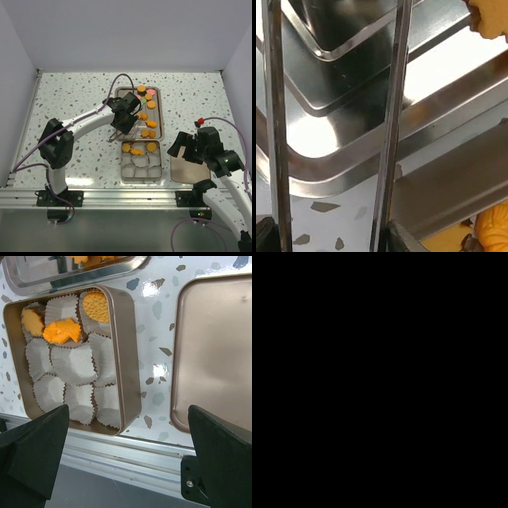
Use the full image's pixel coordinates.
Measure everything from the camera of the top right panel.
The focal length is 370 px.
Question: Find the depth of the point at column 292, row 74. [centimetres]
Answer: Roughly 19.8 centimetres from the viewpoint.

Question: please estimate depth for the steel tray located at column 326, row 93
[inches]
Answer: Its depth is about 8.0 inches.

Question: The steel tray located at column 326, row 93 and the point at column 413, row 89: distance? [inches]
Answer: Close to 1.8 inches.

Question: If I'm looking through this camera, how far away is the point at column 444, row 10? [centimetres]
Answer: The point at column 444, row 10 sits about 19.1 centimetres away.

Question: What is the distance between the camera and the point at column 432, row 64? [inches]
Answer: Roughly 7.9 inches.

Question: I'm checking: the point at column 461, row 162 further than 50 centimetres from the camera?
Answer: No.

